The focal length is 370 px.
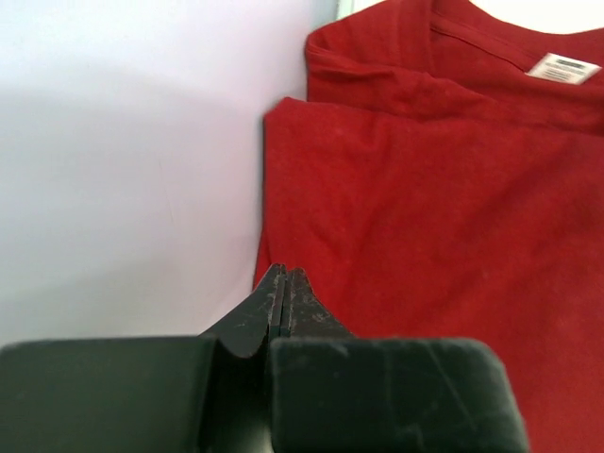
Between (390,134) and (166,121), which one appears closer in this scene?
(166,121)

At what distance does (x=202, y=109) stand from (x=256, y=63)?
5.3 cm

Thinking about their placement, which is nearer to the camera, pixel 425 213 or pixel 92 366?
pixel 92 366

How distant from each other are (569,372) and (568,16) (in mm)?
202

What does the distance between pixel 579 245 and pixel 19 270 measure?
0.25 m

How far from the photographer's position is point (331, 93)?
24.3 cm

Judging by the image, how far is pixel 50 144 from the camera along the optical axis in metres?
0.10

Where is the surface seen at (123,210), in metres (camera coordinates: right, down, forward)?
(-0.063, -0.007, 0.128)

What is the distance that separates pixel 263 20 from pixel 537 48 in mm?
156

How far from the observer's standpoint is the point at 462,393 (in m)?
0.03

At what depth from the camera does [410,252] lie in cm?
23.2

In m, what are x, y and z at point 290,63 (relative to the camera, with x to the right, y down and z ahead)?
(-0.009, -0.105, 0.229)

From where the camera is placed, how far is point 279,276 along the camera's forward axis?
0.422ft

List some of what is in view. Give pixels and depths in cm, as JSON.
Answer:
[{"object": "white label", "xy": [563, 67], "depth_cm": 20.6}]

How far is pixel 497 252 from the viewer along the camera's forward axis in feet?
0.70

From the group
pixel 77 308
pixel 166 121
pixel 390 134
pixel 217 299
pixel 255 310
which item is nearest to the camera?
pixel 255 310

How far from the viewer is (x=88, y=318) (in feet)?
0.40

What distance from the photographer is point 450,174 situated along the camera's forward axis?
21.6cm
